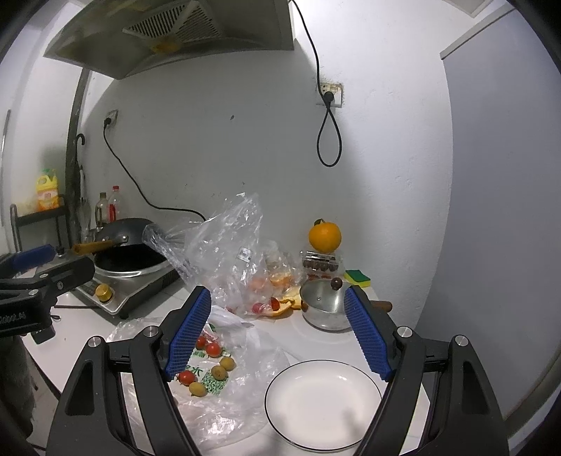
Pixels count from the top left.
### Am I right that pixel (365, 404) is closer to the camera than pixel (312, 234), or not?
yes

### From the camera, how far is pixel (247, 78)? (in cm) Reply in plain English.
From where the picture was taken, pixel (247, 78) is about 64.3 cm away.

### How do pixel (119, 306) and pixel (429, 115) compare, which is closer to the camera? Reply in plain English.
Comparing how far pixel (119, 306) and pixel (429, 115) are from the camera, the nearer is pixel (119, 306).

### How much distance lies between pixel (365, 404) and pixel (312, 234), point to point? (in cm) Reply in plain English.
From pixel (365, 404) to pixel (312, 234) it is 46.7 cm.

